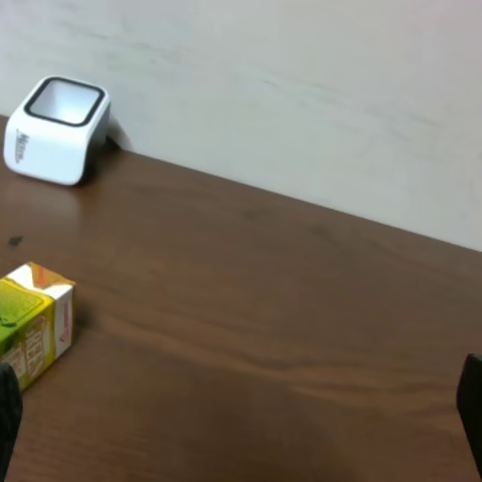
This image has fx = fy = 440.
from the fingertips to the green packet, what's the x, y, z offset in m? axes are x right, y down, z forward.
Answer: (-0.119, 0.012, 0.136)
